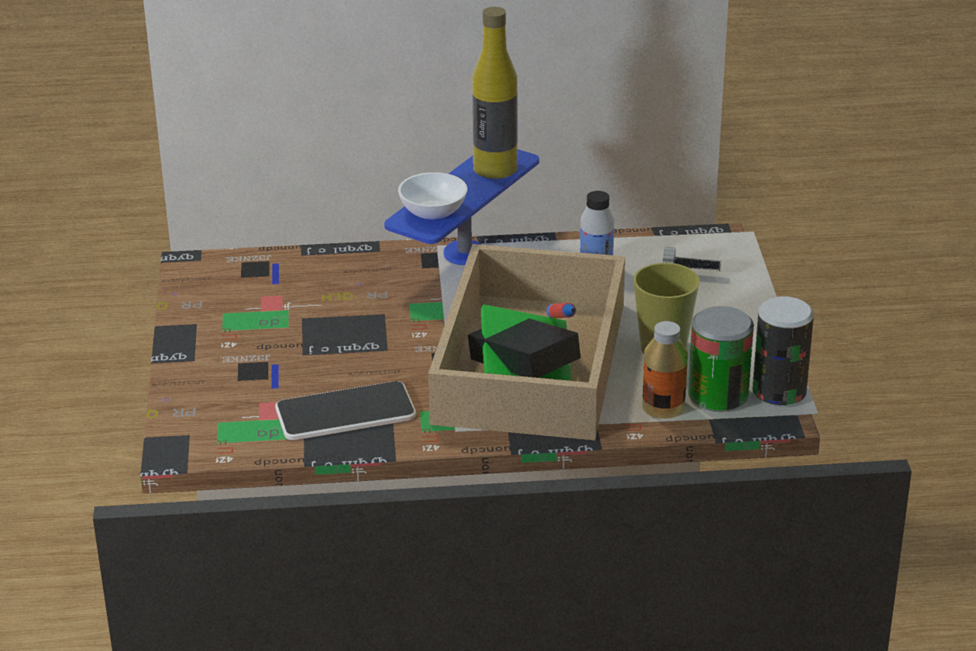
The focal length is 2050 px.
range to the bottle at [495, 102] = 269 centimetres.
distance from camera to the can at [720, 358] = 243 centimetres.
the point at [768, 373] camera depth = 246 centimetres.
sensor-to-point at [971, 155] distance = 435 centimetres.
dist the can at [720, 358] to the point at [34, 369] = 168 centimetres.
viewer distance to the point at [926, 431] = 352 centimetres.
